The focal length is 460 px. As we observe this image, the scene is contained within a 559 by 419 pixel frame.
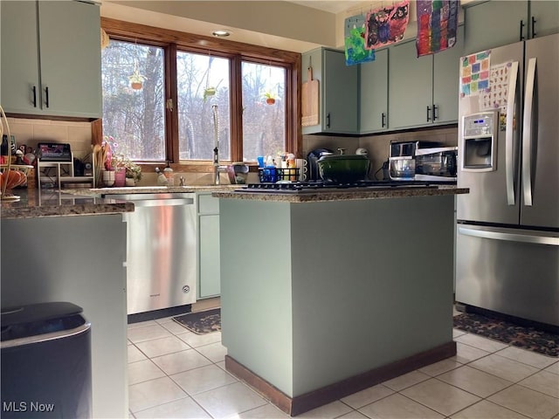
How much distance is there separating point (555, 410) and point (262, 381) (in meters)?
1.28

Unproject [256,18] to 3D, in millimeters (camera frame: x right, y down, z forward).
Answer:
(-199, -1644, 3945)

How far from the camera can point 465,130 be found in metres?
3.30

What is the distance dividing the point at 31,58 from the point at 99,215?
2186 mm

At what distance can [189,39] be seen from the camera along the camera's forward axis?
397cm

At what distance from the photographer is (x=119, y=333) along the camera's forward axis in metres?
1.54

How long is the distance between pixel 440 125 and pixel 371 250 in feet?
7.42

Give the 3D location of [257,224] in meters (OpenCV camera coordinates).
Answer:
(-0.10, 0.07, 2.14)

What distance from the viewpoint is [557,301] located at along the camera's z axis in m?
2.85

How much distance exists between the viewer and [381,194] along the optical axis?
214cm

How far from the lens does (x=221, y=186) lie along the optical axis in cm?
371

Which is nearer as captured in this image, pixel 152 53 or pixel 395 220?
pixel 395 220

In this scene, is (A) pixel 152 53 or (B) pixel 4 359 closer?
(B) pixel 4 359

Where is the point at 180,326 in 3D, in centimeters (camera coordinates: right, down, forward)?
(-69, 81, 318)

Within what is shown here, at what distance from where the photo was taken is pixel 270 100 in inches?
177

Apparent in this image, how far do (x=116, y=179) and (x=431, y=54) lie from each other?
2677mm

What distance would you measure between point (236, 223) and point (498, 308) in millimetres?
2027

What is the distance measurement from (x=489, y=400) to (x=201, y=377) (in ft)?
4.50

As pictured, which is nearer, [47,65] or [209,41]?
[47,65]

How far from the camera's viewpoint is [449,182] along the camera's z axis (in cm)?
370

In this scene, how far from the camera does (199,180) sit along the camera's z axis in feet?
13.5

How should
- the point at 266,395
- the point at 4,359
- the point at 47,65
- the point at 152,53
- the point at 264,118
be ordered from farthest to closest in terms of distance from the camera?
1. the point at 264,118
2. the point at 152,53
3. the point at 47,65
4. the point at 266,395
5. the point at 4,359

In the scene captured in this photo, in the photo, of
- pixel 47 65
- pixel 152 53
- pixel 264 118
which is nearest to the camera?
pixel 47 65
